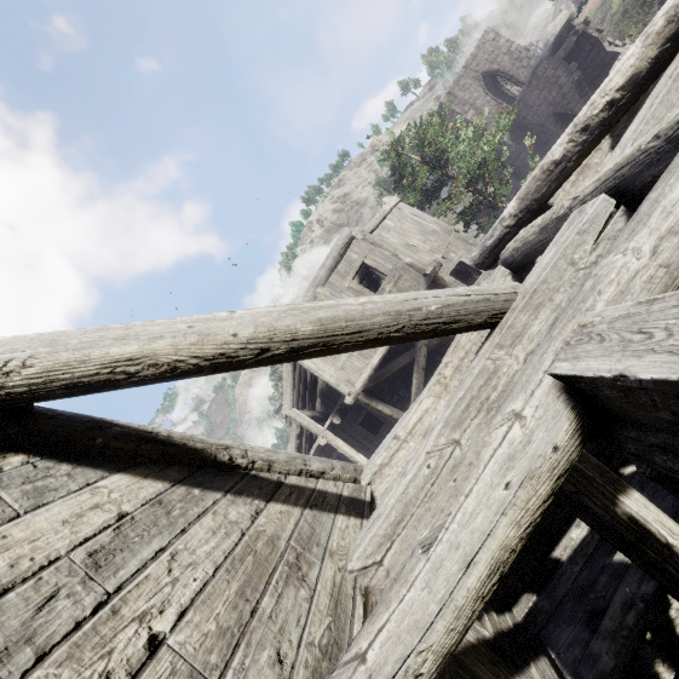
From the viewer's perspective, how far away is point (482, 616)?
15.7 feet

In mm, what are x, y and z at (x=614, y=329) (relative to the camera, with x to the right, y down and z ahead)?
(1213, -42, 1664)

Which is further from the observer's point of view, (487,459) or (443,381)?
(443,381)

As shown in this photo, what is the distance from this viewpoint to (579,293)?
6.99ft

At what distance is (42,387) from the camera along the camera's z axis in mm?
2460

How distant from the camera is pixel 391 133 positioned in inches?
695

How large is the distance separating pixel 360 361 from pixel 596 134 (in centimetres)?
875

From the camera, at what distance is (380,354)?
40.4 ft

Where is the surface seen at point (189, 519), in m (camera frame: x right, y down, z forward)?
(-1.14, 1.37, 2.94)

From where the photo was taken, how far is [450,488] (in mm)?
3406

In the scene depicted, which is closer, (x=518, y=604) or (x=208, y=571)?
(x=208, y=571)

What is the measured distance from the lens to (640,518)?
3271mm

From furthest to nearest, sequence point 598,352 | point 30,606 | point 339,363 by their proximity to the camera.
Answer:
point 339,363 → point 30,606 → point 598,352

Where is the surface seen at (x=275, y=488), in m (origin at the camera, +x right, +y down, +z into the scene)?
(-0.69, 1.62, 4.17)

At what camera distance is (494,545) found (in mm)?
1863

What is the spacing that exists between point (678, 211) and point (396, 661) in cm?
265

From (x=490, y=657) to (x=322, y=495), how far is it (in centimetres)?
251

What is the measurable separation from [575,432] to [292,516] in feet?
9.39

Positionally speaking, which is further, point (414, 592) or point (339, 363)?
point (339, 363)

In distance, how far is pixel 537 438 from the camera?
6.21 feet

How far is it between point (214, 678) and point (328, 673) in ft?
2.51

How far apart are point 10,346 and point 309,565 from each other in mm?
2672

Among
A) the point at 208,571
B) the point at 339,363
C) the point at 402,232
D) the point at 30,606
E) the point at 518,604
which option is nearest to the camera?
the point at 30,606
